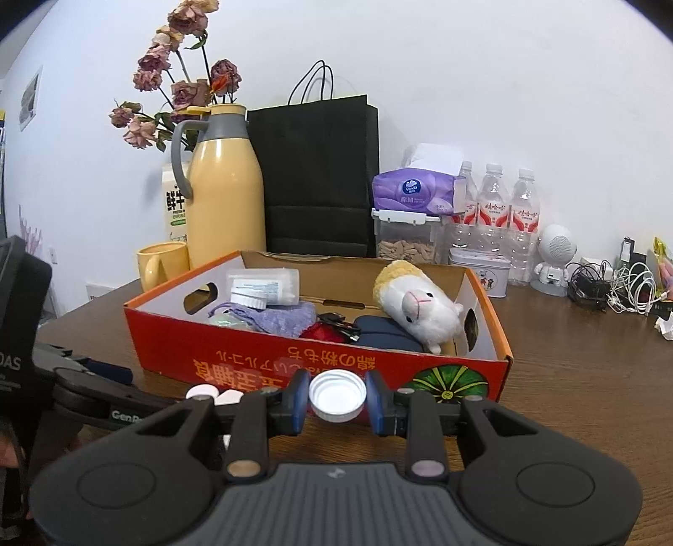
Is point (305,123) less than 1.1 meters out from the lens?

yes

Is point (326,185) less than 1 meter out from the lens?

yes

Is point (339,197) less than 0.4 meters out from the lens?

no

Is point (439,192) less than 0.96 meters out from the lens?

yes

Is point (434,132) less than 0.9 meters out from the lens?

yes

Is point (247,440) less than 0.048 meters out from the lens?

no

